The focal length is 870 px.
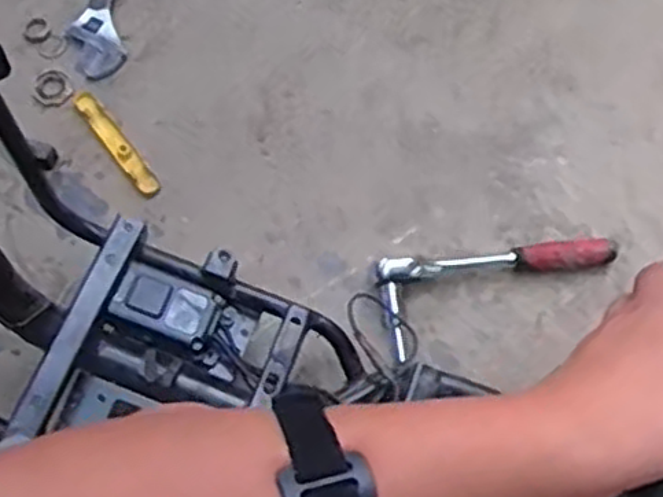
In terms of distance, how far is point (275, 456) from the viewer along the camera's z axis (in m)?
0.34

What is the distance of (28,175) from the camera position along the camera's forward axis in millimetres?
699

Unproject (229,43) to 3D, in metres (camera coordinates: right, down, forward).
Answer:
(-0.117, -0.235, 0.989)

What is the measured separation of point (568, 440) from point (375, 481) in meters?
0.08

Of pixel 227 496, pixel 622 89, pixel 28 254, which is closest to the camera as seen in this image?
pixel 227 496

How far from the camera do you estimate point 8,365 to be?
82.9cm

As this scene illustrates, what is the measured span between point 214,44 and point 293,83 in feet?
0.34

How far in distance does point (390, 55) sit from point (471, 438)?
28.74 inches

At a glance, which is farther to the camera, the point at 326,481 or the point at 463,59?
the point at 463,59

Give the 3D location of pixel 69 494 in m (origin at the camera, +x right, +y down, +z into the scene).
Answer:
(-0.097, 0.092, 0.318)

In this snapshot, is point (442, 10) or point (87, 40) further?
point (442, 10)

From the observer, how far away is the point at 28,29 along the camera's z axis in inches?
36.56

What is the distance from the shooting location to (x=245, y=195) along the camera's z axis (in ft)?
2.96

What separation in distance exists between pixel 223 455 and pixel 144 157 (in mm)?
610

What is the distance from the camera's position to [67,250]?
86.7 cm

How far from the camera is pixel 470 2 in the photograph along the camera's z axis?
1.06 metres

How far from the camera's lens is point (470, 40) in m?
1.04

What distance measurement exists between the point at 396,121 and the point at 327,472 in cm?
68.7

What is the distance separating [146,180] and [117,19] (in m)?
0.21

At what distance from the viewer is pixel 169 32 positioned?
38.98 inches

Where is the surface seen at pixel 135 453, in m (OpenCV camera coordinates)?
(-0.077, 0.081, 0.339)

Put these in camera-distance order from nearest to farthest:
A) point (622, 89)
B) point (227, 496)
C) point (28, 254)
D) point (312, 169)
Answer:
1. point (227, 496)
2. point (28, 254)
3. point (312, 169)
4. point (622, 89)

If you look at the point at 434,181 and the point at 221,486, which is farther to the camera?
the point at 434,181
